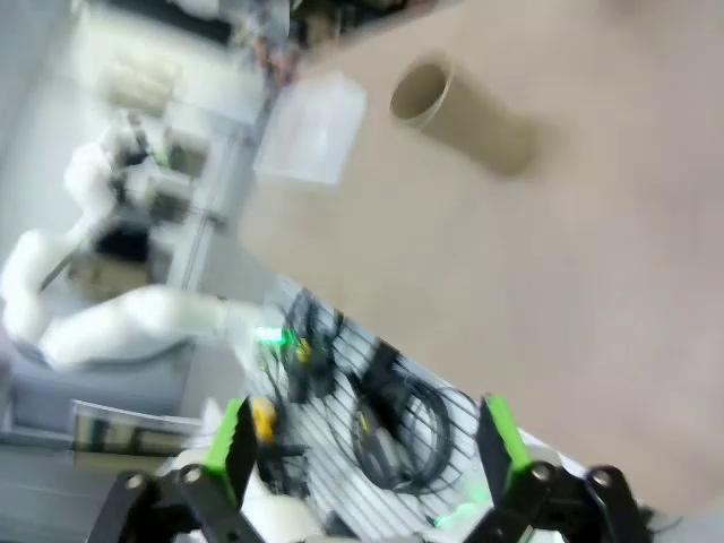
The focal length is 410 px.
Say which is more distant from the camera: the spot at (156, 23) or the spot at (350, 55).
spot at (156, 23)
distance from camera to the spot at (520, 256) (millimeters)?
422
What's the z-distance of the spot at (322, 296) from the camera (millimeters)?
701
